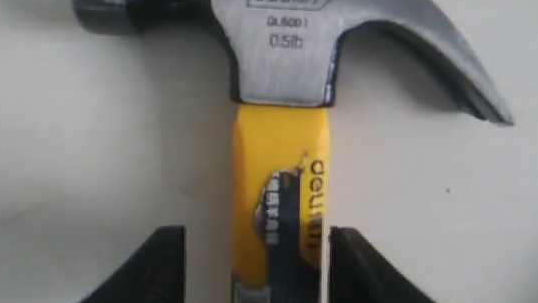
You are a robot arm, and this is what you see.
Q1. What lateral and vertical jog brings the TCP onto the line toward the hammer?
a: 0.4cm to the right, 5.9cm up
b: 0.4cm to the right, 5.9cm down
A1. a

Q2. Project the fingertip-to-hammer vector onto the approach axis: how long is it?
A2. 1.7cm

